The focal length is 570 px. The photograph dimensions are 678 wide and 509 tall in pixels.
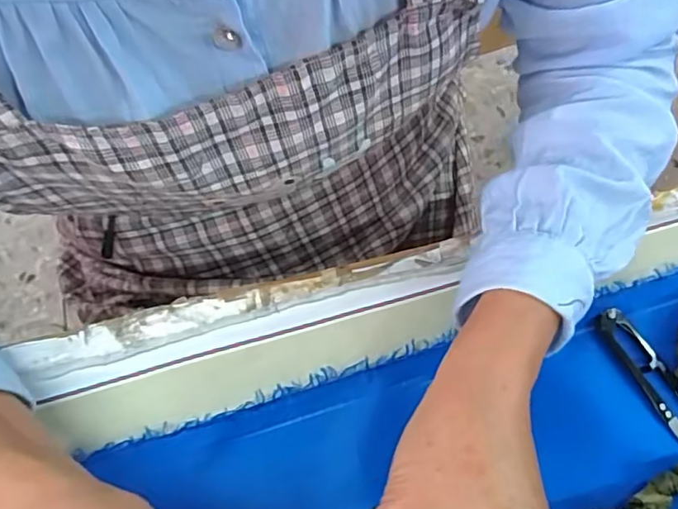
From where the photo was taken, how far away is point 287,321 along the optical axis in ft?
1.090

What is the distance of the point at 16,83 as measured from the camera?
0.239 m

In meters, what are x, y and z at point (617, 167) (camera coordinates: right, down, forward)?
(0.137, -0.043, 0.264)

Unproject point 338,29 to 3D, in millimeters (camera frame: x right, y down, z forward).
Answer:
(1, -99, 256)

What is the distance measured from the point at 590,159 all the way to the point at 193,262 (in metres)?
0.280

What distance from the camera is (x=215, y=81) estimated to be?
10.47 inches

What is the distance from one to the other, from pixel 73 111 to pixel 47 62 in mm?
22

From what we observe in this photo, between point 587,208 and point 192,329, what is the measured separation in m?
0.226

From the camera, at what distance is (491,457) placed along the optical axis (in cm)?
20.2

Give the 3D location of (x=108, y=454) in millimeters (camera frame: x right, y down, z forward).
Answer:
(-116, 103, 306)

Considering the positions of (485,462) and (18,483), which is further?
(18,483)

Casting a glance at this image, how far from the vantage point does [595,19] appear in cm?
27.6

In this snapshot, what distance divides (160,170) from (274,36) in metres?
0.079

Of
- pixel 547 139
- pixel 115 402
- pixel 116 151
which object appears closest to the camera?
pixel 116 151

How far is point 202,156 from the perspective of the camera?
0.912 ft

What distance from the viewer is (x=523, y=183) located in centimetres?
26.9

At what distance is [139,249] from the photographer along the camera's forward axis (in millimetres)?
417

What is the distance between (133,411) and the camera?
31.7cm

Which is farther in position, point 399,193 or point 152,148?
point 399,193

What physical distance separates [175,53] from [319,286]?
0.490ft

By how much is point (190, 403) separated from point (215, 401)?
14 millimetres

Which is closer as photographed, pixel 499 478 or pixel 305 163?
pixel 499 478

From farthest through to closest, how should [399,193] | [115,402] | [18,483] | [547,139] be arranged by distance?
[399,193], [115,402], [547,139], [18,483]
